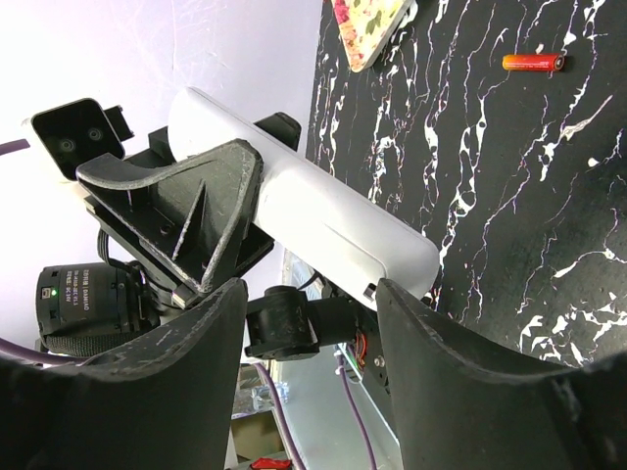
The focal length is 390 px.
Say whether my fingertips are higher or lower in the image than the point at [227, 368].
higher
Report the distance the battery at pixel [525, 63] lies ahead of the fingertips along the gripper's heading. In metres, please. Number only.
0.183
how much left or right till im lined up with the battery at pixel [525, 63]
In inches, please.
right by 5.8
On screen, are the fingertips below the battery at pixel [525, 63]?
yes
